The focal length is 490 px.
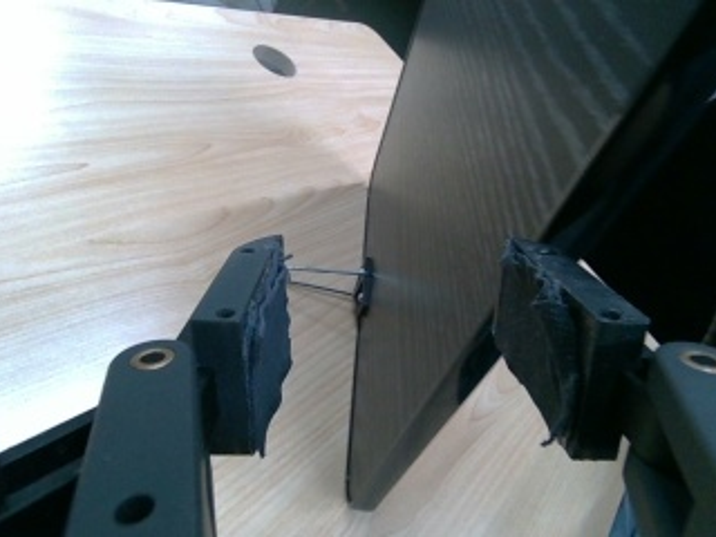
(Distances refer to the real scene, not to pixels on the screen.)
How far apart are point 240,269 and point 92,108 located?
1.035ft

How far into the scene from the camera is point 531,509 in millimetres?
337

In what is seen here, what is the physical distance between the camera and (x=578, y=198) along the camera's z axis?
0.305 ft

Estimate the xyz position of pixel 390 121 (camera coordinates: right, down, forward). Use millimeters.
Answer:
(26, -120, 398)

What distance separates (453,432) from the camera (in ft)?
1.11

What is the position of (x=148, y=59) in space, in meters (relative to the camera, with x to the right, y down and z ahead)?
(-0.175, -0.175, 0.399)

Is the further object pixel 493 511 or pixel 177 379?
pixel 493 511

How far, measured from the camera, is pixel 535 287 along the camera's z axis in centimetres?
8.9

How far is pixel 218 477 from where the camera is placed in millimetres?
240

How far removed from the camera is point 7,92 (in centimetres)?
30.5

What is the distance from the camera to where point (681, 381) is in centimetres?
6.4

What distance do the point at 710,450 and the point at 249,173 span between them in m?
0.36

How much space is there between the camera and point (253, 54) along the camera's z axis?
19.30 inches

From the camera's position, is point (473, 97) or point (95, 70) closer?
point (473, 97)

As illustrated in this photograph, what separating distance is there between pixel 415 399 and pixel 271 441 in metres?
0.12

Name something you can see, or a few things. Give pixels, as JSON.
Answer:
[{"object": "small wire clip", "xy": [341, 278]}]

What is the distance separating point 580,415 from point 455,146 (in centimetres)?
14.2

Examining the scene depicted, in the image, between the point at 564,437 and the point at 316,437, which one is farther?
the point at 316,437
